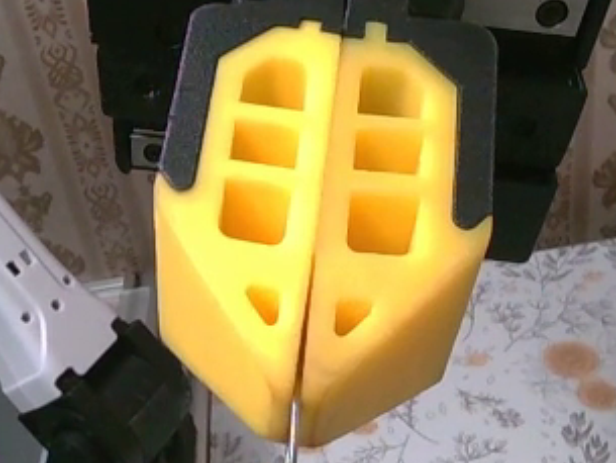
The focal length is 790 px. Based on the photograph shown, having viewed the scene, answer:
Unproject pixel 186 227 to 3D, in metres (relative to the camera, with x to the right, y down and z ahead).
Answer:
(-0.018, -0.001, 0.115)

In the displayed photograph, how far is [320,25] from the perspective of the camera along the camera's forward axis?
137 millimetres

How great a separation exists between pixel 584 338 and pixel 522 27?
494mm

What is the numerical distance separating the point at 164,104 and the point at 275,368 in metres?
0.083

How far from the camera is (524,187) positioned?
175 millimetres

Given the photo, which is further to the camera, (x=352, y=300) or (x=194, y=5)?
(x=194, y=5)

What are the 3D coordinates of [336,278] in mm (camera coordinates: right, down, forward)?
(4, 7, 113)

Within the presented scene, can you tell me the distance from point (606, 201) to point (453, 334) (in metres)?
0.715

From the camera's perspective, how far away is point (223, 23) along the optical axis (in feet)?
0.445

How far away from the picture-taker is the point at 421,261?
0.115m

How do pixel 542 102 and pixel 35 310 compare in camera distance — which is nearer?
pixel 542 102

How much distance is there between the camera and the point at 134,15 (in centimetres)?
15.5

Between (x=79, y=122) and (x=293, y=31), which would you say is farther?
(x=79, y=122)

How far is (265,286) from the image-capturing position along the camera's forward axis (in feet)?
0.367

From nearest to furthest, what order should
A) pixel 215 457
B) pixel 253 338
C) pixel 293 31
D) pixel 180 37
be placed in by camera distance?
pixel 253 338 < pixel 293 31 < pixel 180 37 < pixel 215 457

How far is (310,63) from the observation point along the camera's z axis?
0.131 m

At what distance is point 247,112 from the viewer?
125mm

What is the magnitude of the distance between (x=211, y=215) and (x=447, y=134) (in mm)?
39

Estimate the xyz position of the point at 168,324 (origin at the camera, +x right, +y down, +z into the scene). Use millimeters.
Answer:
(-23, 15, 127)

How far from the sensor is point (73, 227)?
747mm

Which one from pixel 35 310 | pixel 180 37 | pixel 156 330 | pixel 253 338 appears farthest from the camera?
pixel 156 330

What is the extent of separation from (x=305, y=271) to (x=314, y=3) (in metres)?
0.056
